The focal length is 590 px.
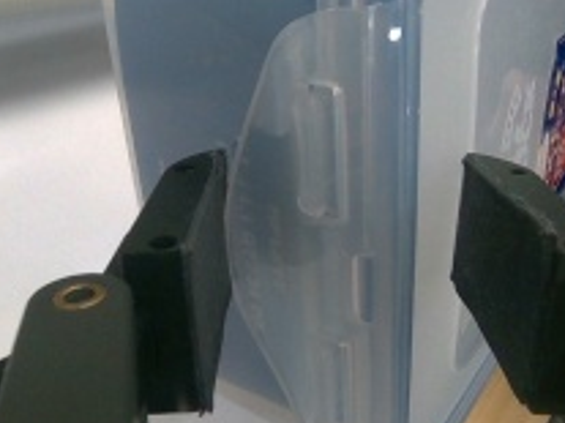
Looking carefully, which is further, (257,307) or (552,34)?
(552,34)

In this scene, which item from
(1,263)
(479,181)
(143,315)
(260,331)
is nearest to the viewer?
(143,315)

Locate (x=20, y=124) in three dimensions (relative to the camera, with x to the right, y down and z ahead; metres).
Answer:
(-0.101, -0.034, 0.233)

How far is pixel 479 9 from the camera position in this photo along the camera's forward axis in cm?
14.1

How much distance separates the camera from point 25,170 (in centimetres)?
22.3

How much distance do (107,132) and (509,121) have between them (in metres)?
0.160

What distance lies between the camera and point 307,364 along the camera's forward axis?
0.477ft

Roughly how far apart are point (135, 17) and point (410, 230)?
0.277 feet

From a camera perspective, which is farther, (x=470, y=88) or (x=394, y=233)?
(x=470, y=88)

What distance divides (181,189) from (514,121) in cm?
12.3

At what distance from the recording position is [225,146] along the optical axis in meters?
0.144

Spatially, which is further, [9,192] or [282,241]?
[9,192]

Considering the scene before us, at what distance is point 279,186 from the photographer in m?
0.128

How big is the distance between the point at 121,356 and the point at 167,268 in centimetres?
1.8

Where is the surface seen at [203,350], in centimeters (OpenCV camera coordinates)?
(-1.1, 2.0, 8.7)

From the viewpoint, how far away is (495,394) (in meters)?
0.279

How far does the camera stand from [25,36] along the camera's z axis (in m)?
0.258

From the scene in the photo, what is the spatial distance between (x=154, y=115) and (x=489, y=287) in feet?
0.325

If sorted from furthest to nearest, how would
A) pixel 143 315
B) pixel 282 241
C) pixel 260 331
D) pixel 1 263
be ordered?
pixel 1 263
pixel 260 331
pixel 282 241
pixel 143 315

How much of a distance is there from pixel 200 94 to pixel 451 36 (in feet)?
0.193

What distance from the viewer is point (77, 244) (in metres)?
0.216

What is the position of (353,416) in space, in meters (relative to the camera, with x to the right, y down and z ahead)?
(0.017, 0.049, 0.141)

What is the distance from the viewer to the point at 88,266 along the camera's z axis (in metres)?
0.214
